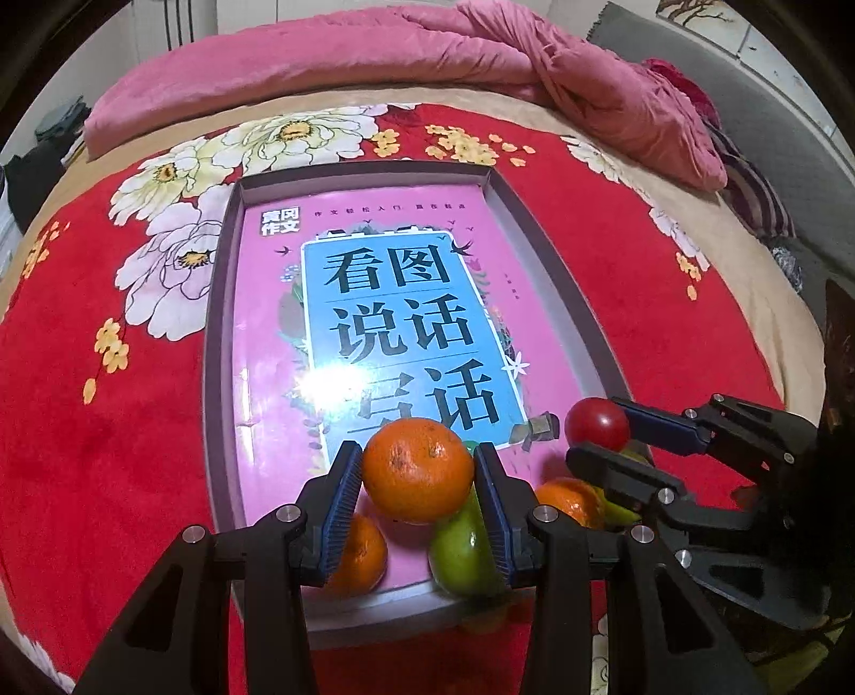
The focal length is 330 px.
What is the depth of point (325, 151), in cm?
26.6
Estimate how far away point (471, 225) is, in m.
0.256
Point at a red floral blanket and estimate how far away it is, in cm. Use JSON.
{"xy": [140, 339], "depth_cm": 16.2}
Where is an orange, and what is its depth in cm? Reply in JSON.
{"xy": [417, 466], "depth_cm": 10.8}
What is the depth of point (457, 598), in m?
0.128
